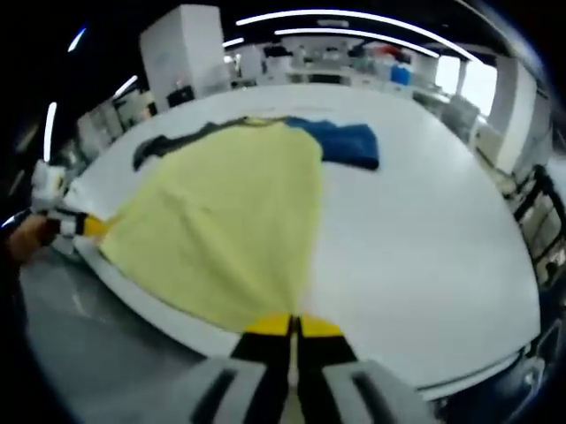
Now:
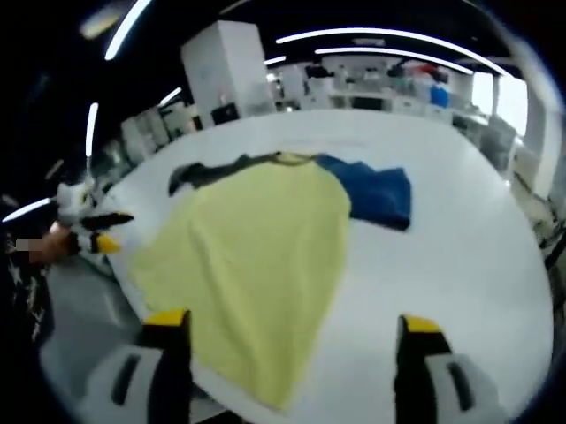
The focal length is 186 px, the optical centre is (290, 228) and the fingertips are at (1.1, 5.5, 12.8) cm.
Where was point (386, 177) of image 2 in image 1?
[350, 129]
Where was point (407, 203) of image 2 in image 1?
[373, 148]
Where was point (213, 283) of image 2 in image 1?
[194, 233]
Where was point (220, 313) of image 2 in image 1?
[207, 263]
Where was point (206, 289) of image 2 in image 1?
[187, 241]
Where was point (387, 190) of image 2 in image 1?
[353, 138]
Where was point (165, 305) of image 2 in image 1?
[144, 267]
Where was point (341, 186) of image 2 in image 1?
[311, 137]
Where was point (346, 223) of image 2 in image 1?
[319, 165]
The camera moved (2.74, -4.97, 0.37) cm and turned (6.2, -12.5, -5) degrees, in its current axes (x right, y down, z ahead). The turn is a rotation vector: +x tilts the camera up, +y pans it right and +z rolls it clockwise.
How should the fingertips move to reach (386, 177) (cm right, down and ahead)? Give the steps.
In image 1: (350, 129)
Lens distortion: too large to triangulate
Estimated depth ≈ 27.0 cm
Right of the camera ≈ 15.7 cm
Down from the camera ≈ -8.6 cm
From the fingertips = (right, down, depth) - fingertips = (15.7, -8.6, 27.0) - (1.1, 5.5, 12.8) = (14.6, -14.1, 14.2) cm
Between the fingers? no
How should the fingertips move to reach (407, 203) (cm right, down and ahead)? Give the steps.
In image 1: (373, 148)
Lens distortion: too large to triangulate
Estimated depth ≈ 22.8 cm
Right of the camera ≈ 16.7 cm
Down from the camera ≈ -3.7 cm
From the fingertips = (right, down, depth) - fingertips = (16.7, -3.7, 22.8) - (1.1, 5.5, 12.8) = (15.6, -9.2, 10.0) cm
Between the fingers? no
